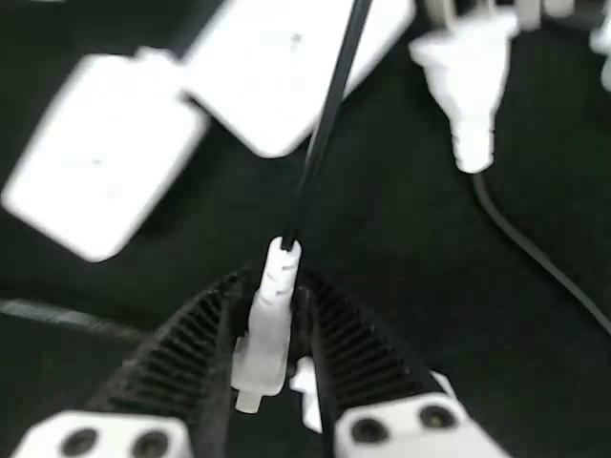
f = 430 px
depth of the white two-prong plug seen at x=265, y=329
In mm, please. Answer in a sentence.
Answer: From the look of it, the white two-prong plug seen at x=265, y=329 is 121 mm from the camera.
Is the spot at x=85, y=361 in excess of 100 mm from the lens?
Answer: yes
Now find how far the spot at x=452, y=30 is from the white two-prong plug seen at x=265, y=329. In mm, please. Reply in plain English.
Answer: Straight-line distance, the white two-prong plug seen at x=265, y=329 to the spot at x=452, y=30: 92 mm.
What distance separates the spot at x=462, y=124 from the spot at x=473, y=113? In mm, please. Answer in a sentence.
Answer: The direct distance between the spot at x=462, y=124 and the spot at x=473, y=113 works out to 4 mm.
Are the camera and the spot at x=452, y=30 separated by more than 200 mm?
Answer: no
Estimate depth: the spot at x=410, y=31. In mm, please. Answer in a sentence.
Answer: The depth of the spot at x=410, y=31 is 117 mm.
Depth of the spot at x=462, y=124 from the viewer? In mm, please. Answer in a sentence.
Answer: Seen from the camera, the spot at x=462, y=124 lies at a depth of 120 mm.
